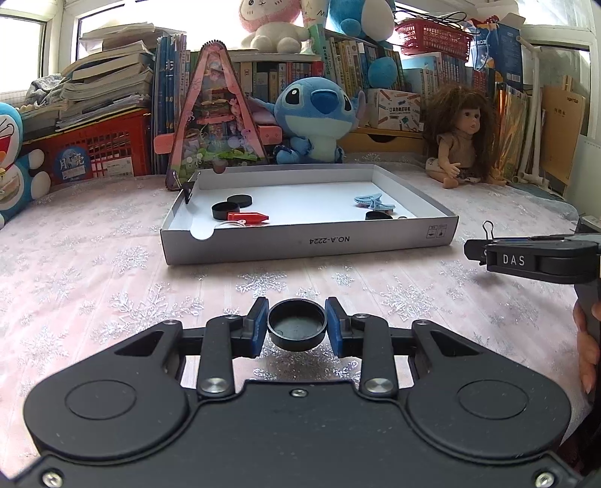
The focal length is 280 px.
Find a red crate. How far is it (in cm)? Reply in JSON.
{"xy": [424, 36], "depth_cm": 53.2}
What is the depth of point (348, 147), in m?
0.574
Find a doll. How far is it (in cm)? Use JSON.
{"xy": [460, 124], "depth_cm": 49.8}
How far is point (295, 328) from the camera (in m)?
0.149
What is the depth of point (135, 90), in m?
0.405
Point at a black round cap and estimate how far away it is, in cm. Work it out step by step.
Pixel: (220, 210)
Edges: (212, 211), (239, 211)
Apparent span = 239 - 212 = 27 px
True span ≈ 3.2 cm
Distance = focal length · true span / apparent span = 280 · 3.2 / 27 = 33.2 cm
